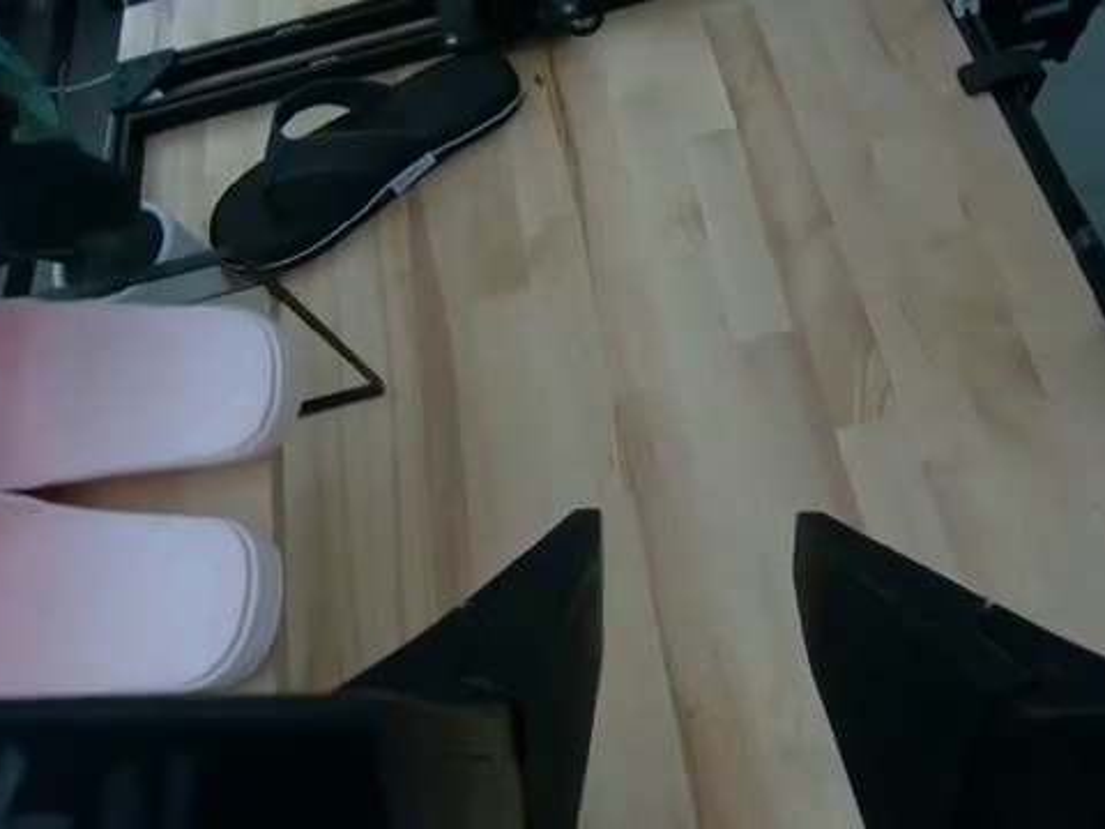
> Looking from the camera, where would a wedge on the pale pink slide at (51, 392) stop it from drifting sideways into the flip-flop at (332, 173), left or right?
(A) right
(B) left
(A) right
> A robot reported the flip-flop as the more distant object compared with the pale pink slide. Was that report accurate?
(A) yes
(B) no
(A) yes
> If the pale pink slide and the flip-flop were towed in a line straight toward the camera, would the pale pink slide be in front?
(A) yes
(B) no
(A) yes
> A curtain is raised over the photo from its bottom edge. Which of the pale pink slide or the flip-flop gets covered first?
(A) the flip-flop
(B) the pale pink slide
(B) the pale pink slide
> If the aim is to nudge the pale pink slide so it ends up further from the flip-flop, should the gripper contact the pale pink slide on its right or left side from the camera's perspective?
(A) right
(B) left
(A) right
